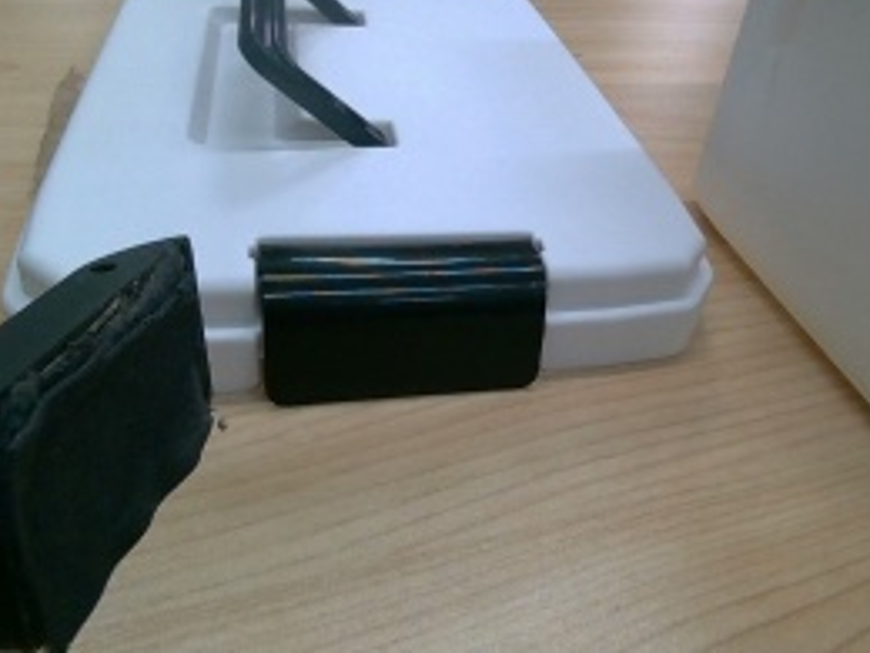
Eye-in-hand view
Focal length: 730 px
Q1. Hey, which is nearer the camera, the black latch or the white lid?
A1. the black latch

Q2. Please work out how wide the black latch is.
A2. about 3.8 cm

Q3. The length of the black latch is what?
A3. about 6.5 cm

